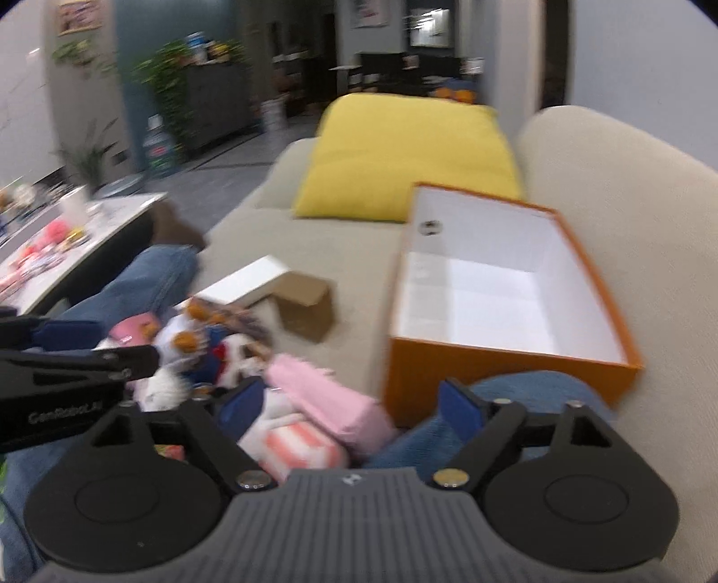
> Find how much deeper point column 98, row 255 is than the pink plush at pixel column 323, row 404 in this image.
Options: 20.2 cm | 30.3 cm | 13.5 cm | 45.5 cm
45.5 cm
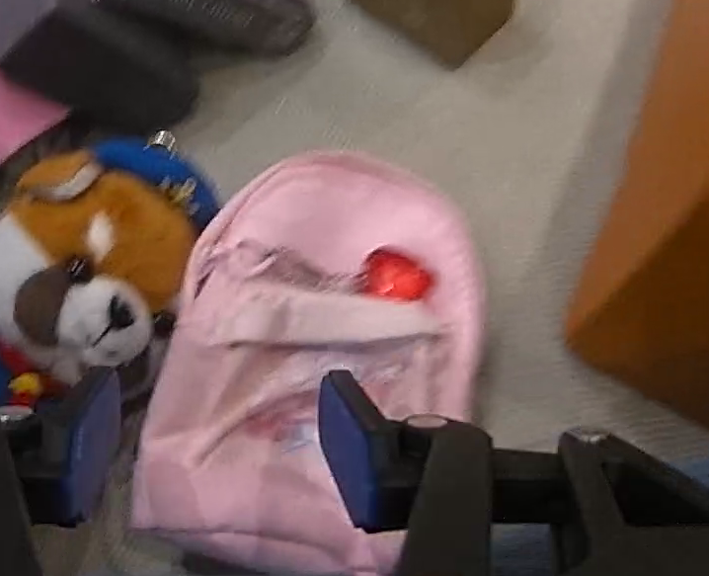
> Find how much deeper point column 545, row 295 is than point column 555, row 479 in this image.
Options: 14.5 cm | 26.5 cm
14.5 cm
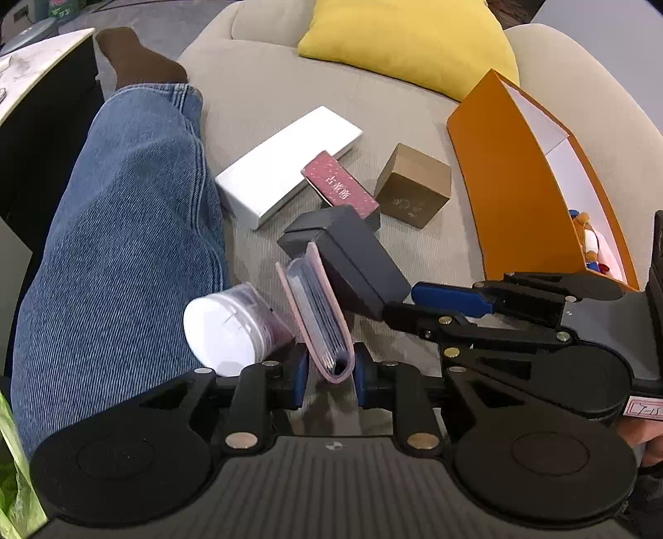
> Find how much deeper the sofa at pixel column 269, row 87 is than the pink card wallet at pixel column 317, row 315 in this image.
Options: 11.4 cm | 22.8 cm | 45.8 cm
22.8 cm
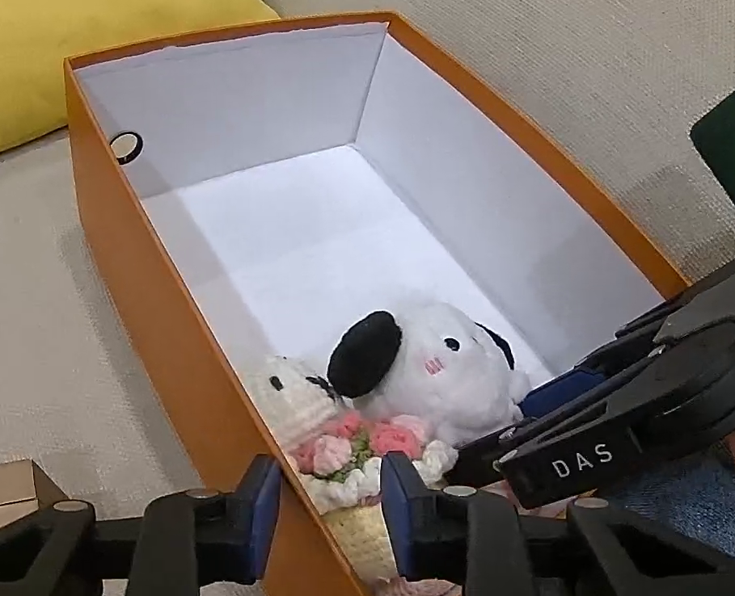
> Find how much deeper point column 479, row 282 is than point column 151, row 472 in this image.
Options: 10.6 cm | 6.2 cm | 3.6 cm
10.6 cm
